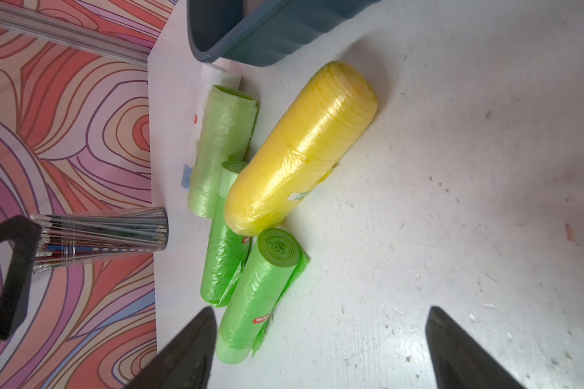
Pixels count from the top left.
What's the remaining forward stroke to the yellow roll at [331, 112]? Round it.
10 cm more.
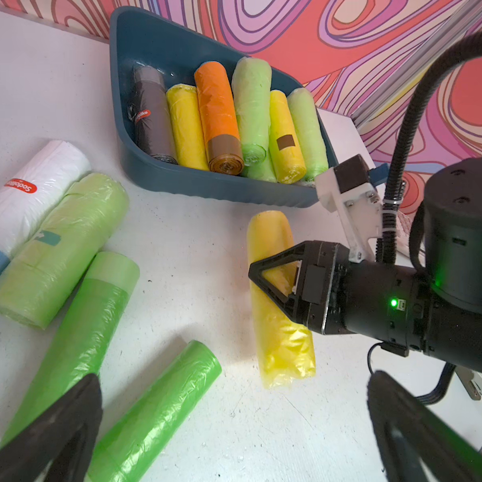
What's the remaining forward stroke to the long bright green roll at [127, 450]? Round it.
5 cm more.
